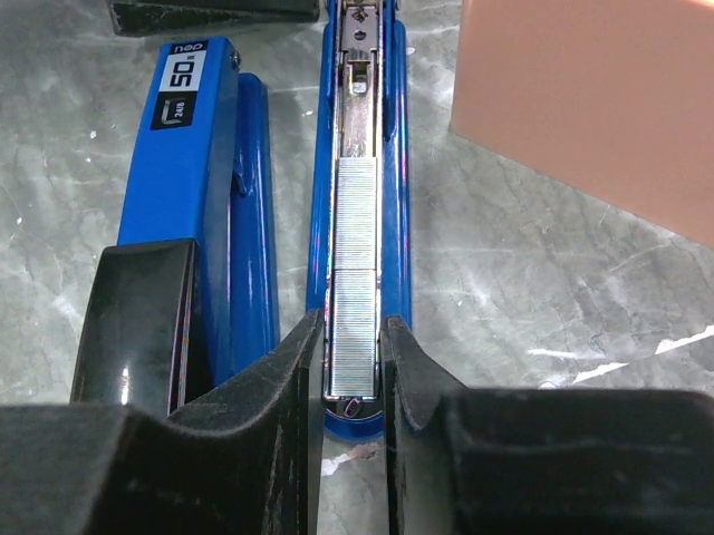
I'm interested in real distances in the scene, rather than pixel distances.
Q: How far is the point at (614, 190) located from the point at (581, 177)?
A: around 1.1 cm
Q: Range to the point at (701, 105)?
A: around 10.4 cm
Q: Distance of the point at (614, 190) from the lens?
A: around 15.6 cm
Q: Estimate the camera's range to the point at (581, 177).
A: around 15.9 cm
